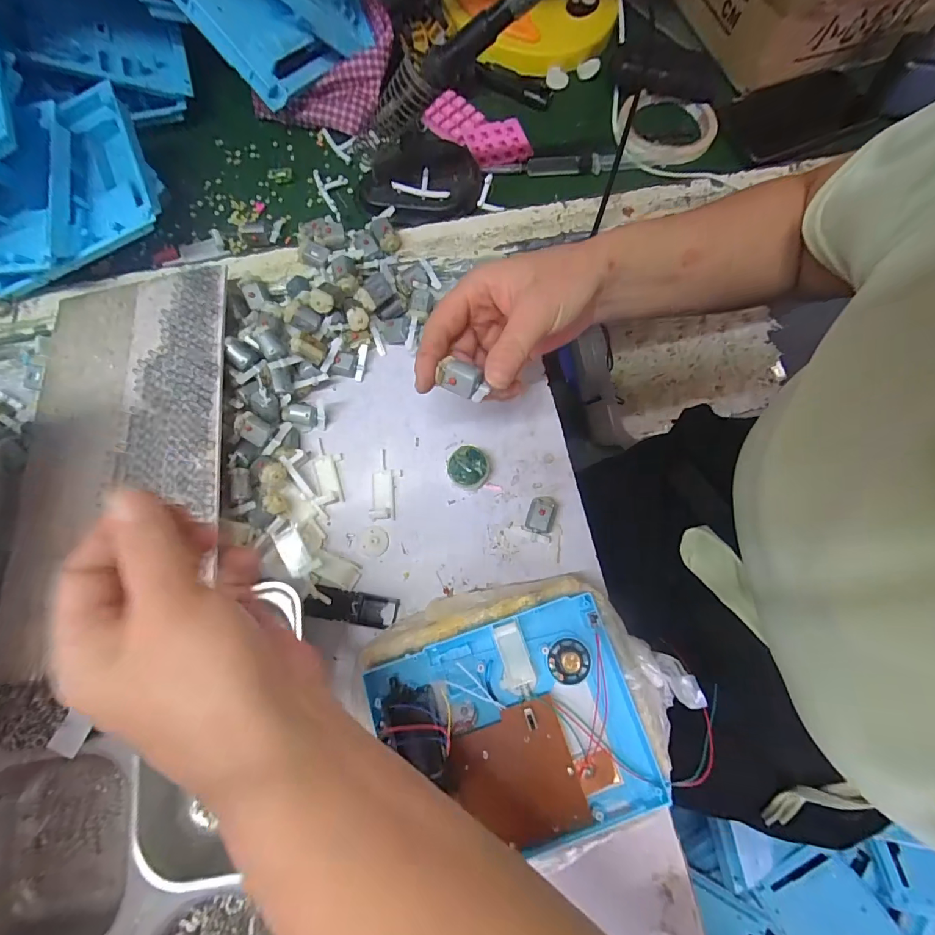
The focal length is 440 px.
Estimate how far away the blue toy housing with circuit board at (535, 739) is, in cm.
27.8
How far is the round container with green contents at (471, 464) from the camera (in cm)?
35.8
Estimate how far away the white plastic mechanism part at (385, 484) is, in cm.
35.8
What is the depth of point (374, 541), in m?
0.342
